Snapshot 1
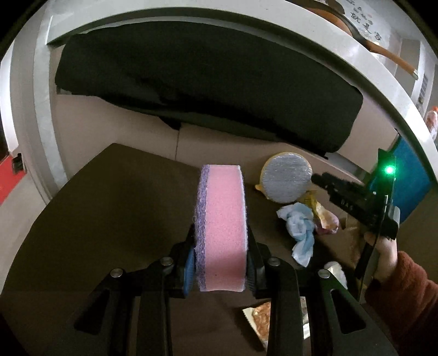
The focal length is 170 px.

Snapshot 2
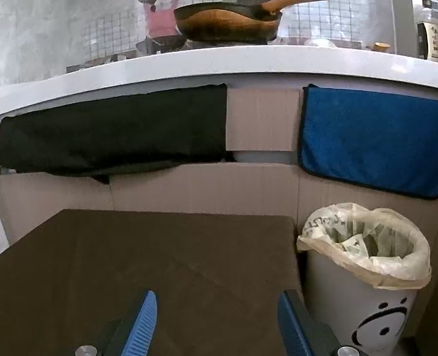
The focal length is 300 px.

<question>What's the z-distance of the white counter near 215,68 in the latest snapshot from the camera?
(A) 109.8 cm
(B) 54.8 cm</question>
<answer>B</answer>
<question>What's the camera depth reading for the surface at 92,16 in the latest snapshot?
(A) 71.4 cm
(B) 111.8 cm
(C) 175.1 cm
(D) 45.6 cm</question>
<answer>B</answer>
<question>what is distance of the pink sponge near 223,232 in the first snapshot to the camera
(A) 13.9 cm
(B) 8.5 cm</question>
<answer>B</answer>
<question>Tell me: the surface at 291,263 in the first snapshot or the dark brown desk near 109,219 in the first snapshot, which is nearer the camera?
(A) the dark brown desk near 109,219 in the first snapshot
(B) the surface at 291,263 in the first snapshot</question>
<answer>A</answer>
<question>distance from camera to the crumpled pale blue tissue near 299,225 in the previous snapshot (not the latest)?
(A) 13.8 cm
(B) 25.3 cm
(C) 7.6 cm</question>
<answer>B</answer>
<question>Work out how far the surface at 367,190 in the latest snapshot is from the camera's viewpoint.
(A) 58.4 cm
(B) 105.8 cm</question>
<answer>A</answer>
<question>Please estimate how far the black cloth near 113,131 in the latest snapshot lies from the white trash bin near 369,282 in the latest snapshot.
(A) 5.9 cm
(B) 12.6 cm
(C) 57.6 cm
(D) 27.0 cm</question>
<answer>C</answer>
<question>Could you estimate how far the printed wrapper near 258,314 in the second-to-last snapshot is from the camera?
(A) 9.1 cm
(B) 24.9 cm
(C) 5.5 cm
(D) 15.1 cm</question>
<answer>D</answer>
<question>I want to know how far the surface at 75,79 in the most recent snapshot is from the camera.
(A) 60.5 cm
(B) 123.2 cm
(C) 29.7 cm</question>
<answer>A</answer>
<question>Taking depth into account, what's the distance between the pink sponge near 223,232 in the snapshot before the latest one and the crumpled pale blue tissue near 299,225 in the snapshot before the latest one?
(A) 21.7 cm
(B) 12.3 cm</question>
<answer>A</answer>
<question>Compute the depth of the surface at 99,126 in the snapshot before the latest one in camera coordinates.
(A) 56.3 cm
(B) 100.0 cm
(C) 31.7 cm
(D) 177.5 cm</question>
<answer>C</answer>
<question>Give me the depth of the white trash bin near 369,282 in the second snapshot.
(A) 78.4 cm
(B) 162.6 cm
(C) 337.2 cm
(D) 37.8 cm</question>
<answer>D</answer>
